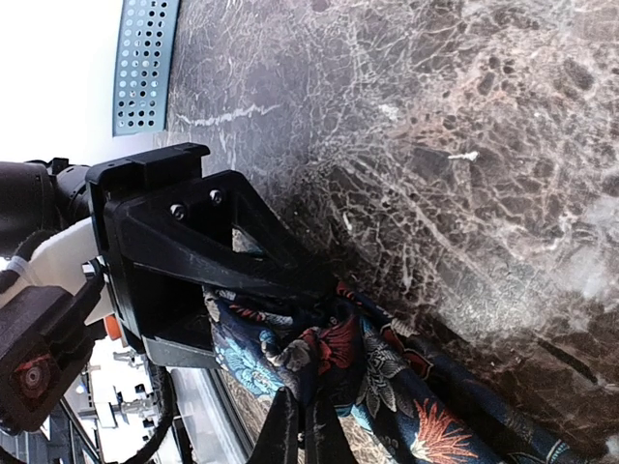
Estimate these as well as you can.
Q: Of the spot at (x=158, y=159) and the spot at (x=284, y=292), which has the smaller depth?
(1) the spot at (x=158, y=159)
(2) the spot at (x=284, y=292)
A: 2
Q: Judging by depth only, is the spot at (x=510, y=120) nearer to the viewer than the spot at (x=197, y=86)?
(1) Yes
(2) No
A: 1
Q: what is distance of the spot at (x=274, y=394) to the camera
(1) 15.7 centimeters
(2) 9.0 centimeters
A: 2
